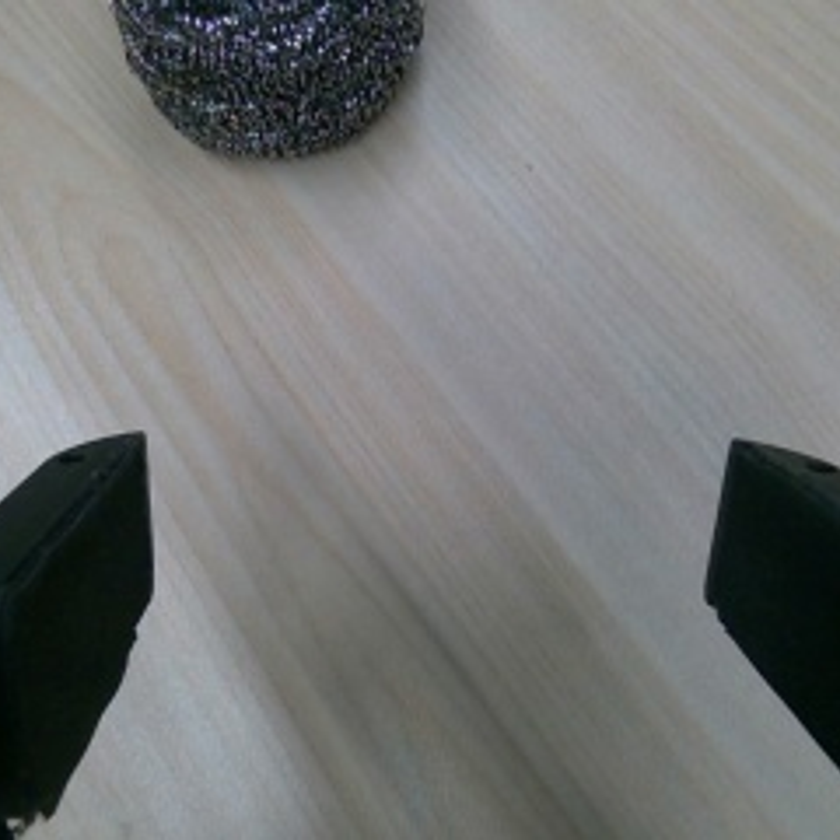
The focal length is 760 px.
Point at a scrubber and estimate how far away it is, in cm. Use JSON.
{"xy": [271, 57], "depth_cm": 12.8}
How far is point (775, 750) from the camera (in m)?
0.128
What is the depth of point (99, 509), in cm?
8.1
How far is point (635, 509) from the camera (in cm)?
13.8
